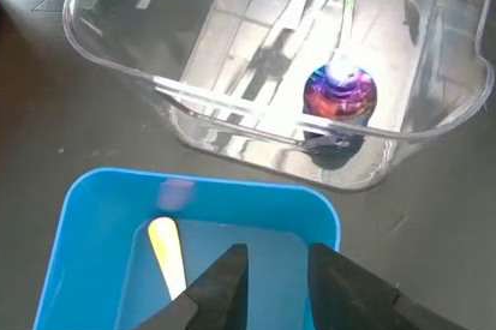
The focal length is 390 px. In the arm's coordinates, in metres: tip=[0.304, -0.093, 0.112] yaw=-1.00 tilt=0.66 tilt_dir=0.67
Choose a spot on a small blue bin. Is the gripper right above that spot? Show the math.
Small blue bin: at (267, 286)
Going straight down, the gripper lands at: (275, 287)
Gap right in the image ≈ -0.005 m
Gap up in the image ≈ 0.001 m
Image right, in the arm's axes = (cos(yaw), sin(yaw)) = (cos(-1.00), sin(-1.00)) = (0.540, -0.841)
Image up, in the arm's axes = (-sin(yaw), cos(yaw)) = (0.841, 0.540)
Move = gap right × image right + gap up × image up = -0.005 × (0.540, -0.841) + 0.001 × (0.841, 0.540) = (-0.002, 0.005) m
New position = tip + move = (0.304, -0.093) + (-0.002, 0.005) = (0.302, -0.088) m
Distance to move = √((-0.002)² + 0.005²) = 0.005 m
Lined up (within 0.02 m)? 0.005 < 0.02, so yes
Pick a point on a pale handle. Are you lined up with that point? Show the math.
Pale handle: at (167, 253)
Going straight down, the gripper lands at: (275, 287)
Gap right in the image ≈ -0.065 m
Gap up in the image ≈ 0.021 m
Image right, in the arm's axes = (cos(yaw), sin(yaw)) = (cos(-1.00), sin(-1.00)) = (0.540, -0.841)
Image up, in the arm's axes = (-sin(yaw), cos(yaw)) = (0.841, 0.540)
Move = gap right × image right + gap up × image up = -0.065 × (0.540, -0.841) + 0.021 × (0.841, 0.540) = (-0.017, 0.066) m
New position = tip + move = (0.304, -0.093) + (-0.017, 0.066) = (0.287, -0.027) m
Distance to move = √((-0.017)² + 0.066²) = 0.068 m
Lined up (within 0.02 m)? 0.068 ≥ 0.02, so no
